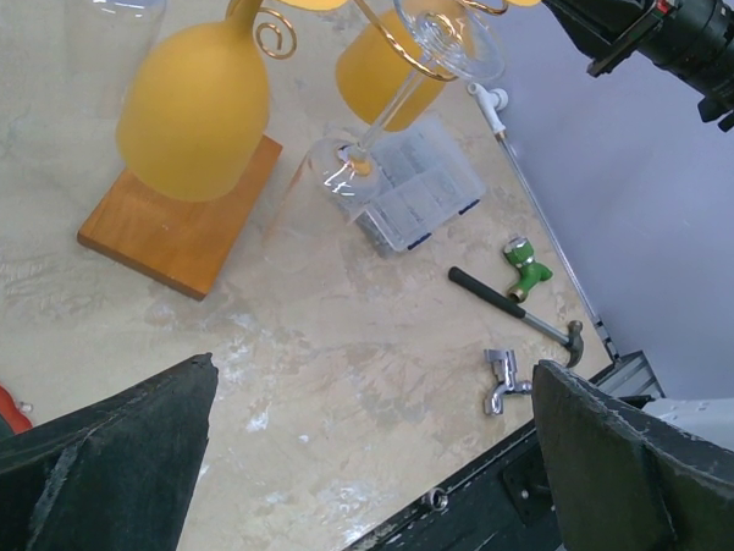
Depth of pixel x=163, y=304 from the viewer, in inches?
19.7 in
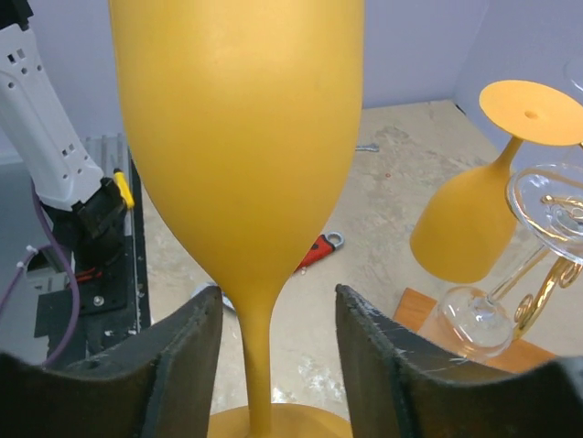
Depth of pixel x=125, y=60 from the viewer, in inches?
4.3 in
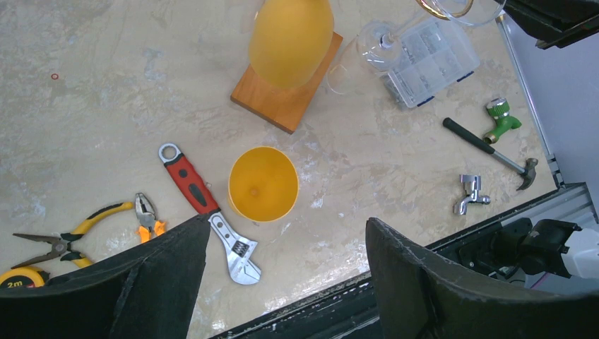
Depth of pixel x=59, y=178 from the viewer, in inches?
17.0 in
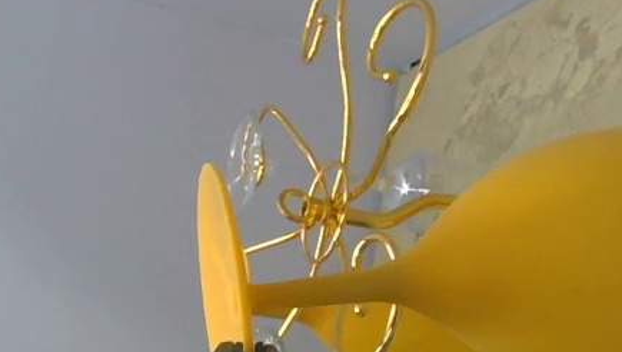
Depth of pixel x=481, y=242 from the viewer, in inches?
6.8 in
